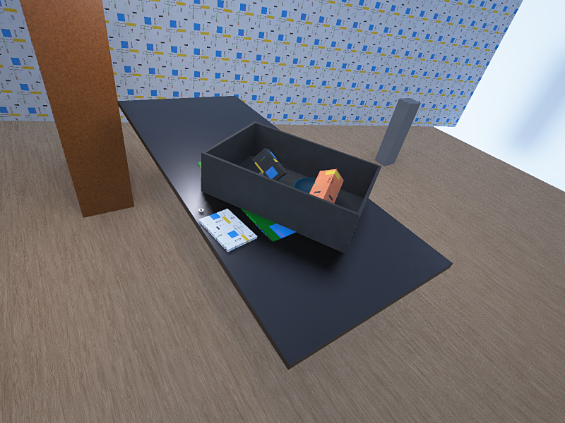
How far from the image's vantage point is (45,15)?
1496 mm

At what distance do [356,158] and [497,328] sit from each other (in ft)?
5.522

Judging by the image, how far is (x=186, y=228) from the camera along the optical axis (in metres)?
2.305

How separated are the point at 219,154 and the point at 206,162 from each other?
0.102 m

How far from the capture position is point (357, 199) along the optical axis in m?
1.363

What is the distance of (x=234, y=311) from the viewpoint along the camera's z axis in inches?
71.94

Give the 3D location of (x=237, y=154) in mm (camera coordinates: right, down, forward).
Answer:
(-198, -251, 1369)

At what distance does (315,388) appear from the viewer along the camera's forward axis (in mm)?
1566

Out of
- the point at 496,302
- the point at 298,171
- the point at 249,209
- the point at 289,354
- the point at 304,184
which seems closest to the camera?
the point at 289,354

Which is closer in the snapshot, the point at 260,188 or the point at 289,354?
the point at 289,354

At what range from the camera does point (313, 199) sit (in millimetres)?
1018

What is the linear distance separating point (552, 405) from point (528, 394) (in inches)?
4.80

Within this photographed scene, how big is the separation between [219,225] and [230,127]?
83.4 cm

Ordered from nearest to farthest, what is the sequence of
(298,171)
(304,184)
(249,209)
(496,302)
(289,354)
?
(289,354) < (249,209) < (304,184) < (298,171) < (496,302)

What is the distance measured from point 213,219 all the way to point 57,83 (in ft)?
4.423

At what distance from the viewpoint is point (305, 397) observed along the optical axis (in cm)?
152.5

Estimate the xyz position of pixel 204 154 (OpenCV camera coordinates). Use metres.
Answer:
(-0.281, -0.207, 1.116)

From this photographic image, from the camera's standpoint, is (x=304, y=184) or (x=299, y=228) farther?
(x=304, y=184)

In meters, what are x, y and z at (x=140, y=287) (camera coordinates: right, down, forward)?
(-0.847, 0.456, 1.847)

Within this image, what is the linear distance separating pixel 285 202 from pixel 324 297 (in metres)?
0.346

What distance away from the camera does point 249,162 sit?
57.32 inches

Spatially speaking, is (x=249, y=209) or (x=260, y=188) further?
(x=249, y=209)

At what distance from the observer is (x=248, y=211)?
1.167 metres
